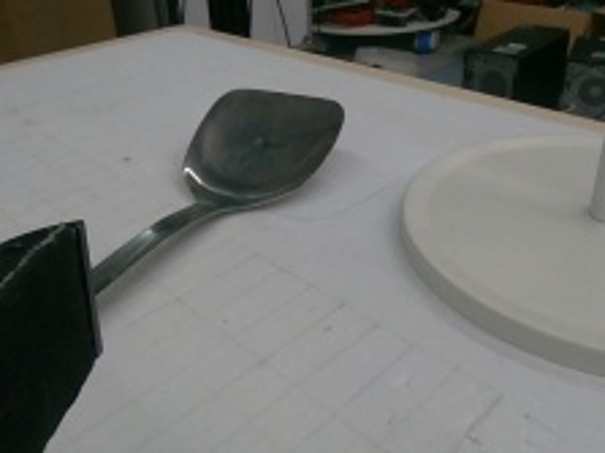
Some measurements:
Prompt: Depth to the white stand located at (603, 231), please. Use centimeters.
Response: 28

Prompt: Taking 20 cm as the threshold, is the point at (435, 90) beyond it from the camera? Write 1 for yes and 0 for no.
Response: 1

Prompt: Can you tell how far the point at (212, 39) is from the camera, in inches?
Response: 27

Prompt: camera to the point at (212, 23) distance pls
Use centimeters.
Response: 156

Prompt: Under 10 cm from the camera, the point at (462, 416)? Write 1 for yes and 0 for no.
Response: 0

